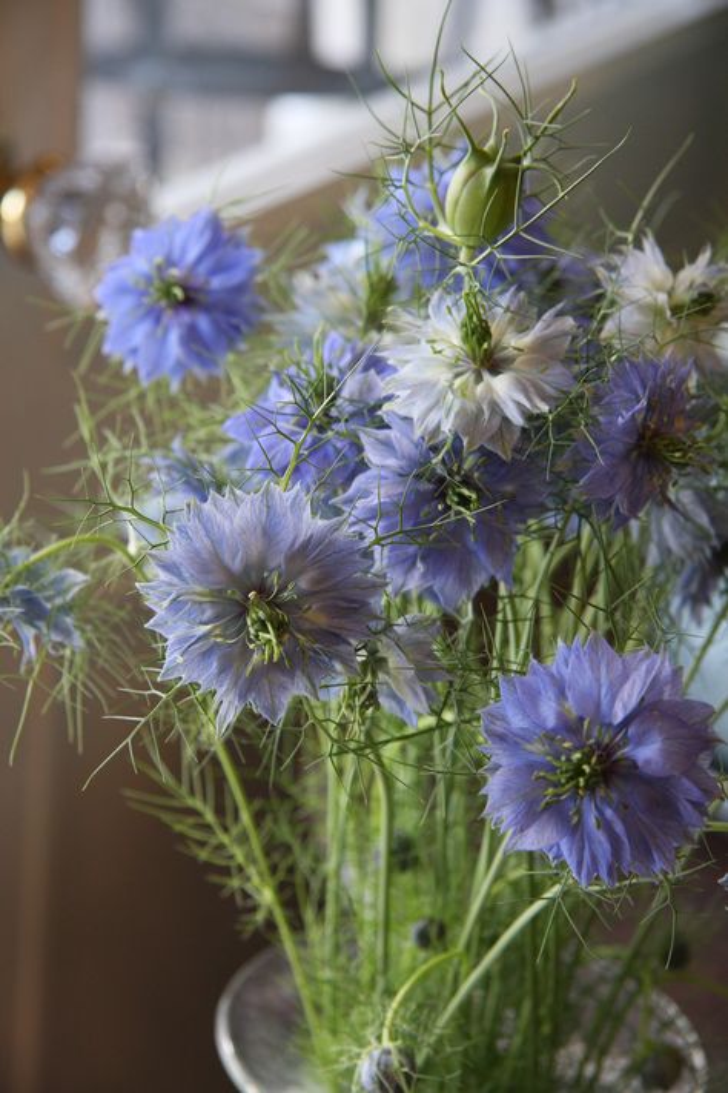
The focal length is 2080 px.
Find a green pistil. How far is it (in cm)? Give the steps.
Pixel: (476, 329)
Edge pixels: (470, 288), (483, 368)
Size in the image = √((483 − 470)² + (368 − 288)²) = 81 px
True size ≈ 1.5 cm
Depth = focal length × true size ÷ size in the image = 2080 × 1.5 ÷ 81 = 38.5 cm
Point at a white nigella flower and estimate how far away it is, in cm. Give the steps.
Pixel: (478, 366)
Edge pixels: (386, 382), (565, 352)
Size in the image = √((565 − 386)² + (382 − 352)²) = 181 px
True size ≈ 3.4 cm
Depth = focal length × true size ÷ size in the image = 2080 × 3.4 ÷ 181 = 39.1 cm
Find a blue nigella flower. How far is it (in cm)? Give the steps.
Pixel: (599, 761)
Edge pixels: (532, 663), (673, 863)
Size in the image = √((673 − 532)² + (863 − 663)²) = 245 px
True size ≈ 4.4 cm
Depth = focal length × true size ÷ size in the image = 2080 × 4.4 ÷ 245 = 37.4 cm
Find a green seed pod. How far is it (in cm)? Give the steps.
Pixel: (483, 194)
Edge pixels: (466, 246), (504, 131)
Size in the image = √((504 − 466)² + (246 − 131)²) = 121 px
True size ≈ 2.3 cm
Depth = focal length × true size ÷ size in the image = 2080 × 2.3 ÷ 121 = 39.5 cm
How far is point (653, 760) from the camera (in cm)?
36.7
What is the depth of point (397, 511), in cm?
40.3
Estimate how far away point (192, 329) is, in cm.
47.7
